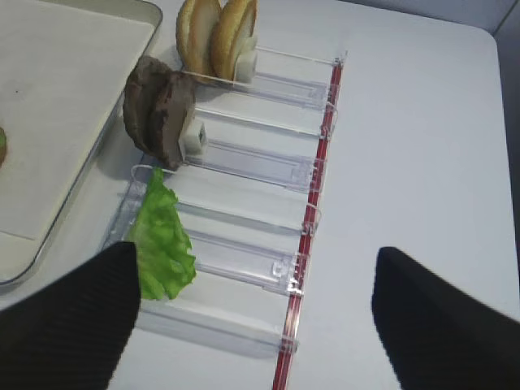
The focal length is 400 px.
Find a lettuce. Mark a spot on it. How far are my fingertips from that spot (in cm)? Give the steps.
Where the fingertips would meet: at (260, 264), depth ≈ 12.2 cm
Lettuce: at (165, 259), depth ≈ 30.7 cm
Forward = object depth - fingertip depth = 30.7 - 12.2 = 18.5 cm
Right of the fingertips ≈ -7.5 cm
Down from the fingertips ≈ 3.4 cm
Distance = sqrt(forward^2 + right^2 + down^2) = sqrt(18.5^2 + (-7.5)^2 + 3.4^2) = 20.2 cm
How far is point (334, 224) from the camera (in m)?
0.393
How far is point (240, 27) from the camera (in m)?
0.395
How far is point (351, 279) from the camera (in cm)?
36.9
